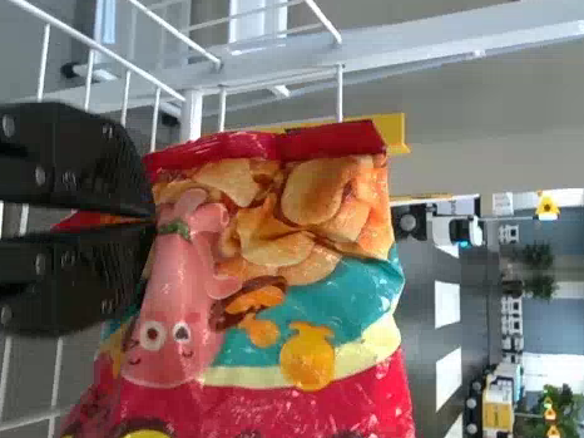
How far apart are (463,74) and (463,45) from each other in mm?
1119

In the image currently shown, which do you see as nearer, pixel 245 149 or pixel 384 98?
pixel 245 149

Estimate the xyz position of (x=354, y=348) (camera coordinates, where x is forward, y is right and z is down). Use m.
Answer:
(0.154, 0.020, 0.041)

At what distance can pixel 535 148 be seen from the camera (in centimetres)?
130.6

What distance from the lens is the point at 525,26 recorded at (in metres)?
0.222

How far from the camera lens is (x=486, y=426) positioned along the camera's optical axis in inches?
289.46

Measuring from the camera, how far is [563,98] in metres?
1.137

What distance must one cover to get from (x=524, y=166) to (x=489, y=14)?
141.3 centimetres

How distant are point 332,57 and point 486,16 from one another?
0.079 m

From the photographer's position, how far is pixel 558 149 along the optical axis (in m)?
1.314

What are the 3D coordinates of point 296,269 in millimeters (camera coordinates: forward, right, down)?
(159, 2, 16)

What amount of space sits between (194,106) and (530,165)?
1.416 meters

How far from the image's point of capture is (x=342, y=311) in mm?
156

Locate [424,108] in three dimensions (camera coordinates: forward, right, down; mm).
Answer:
(1301, 355, -296)

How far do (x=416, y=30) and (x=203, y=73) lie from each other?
0.128 m

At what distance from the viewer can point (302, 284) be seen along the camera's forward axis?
15.9 cm

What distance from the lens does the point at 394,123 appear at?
131.5 centimetres

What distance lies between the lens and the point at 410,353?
184.77 inches

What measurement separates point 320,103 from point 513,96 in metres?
0.534
